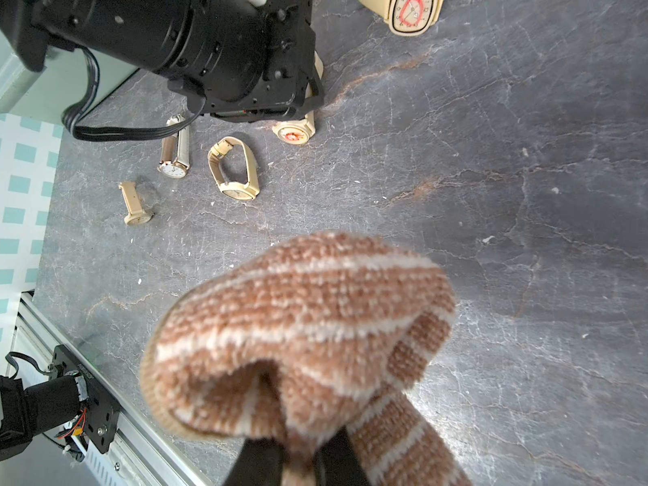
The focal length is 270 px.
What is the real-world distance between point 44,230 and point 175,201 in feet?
1.487

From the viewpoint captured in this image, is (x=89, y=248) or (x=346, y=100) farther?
(x=89, y=248)

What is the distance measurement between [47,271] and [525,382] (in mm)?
736

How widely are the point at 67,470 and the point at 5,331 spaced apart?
12.67 inches

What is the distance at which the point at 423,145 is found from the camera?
0.751 feet

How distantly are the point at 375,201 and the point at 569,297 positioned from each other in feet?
0.454

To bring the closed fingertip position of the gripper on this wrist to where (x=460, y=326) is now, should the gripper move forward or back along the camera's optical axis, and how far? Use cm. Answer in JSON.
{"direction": "forward", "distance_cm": 11.7}

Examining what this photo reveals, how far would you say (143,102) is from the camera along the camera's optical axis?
38.0 cm

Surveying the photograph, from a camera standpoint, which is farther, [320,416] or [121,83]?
[121,83]

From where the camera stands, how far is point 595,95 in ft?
0.628

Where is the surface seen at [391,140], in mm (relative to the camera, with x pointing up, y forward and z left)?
(82, 239, -56)

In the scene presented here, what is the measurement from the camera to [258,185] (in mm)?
289

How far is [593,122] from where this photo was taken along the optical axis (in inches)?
7.53

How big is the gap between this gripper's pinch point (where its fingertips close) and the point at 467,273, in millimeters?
166

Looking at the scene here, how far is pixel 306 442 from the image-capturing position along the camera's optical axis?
0.201 feet

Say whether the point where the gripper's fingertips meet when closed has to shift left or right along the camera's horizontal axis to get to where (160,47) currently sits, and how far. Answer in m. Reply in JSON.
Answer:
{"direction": "left", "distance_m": 0.069}

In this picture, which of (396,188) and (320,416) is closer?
(320,416)

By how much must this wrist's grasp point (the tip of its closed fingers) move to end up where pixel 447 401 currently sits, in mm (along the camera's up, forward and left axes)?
(-60, 118, -99)

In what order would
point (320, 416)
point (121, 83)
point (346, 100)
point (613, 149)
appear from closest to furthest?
point (320, 416), point (613, 149), point (346, 100), point (121, 83)

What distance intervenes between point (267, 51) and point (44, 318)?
0.637 metres

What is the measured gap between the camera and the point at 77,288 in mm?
430

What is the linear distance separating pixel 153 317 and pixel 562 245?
1.379ft

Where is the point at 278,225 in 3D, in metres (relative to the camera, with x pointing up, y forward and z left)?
(0.017, 0.278, 0.048)

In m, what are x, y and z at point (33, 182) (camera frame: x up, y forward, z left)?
(0.115, 0.494, 0.596)

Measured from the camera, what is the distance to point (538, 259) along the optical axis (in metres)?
0.198

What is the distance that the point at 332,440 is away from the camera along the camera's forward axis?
2.67 inches

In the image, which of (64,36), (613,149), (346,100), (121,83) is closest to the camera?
(64,36)
